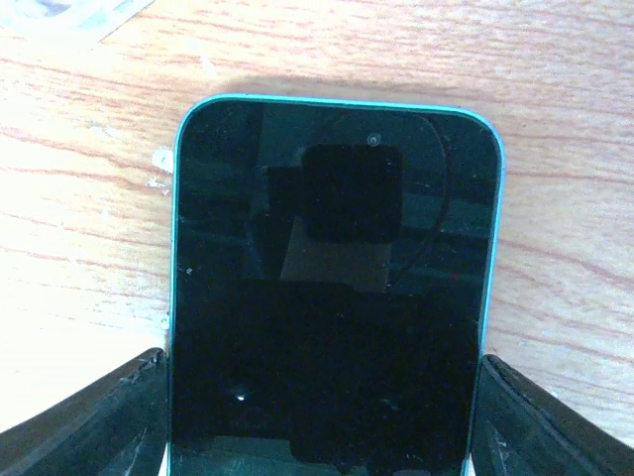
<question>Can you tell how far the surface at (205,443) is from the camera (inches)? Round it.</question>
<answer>4</answer>
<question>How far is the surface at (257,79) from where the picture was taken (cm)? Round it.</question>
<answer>9</answer>
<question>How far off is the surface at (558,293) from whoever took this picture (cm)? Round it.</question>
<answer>9</answer>
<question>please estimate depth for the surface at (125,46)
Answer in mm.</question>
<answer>90</answer>
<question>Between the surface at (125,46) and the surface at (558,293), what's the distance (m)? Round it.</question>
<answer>0.12</answer>
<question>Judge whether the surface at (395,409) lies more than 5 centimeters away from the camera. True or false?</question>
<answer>true</answer>
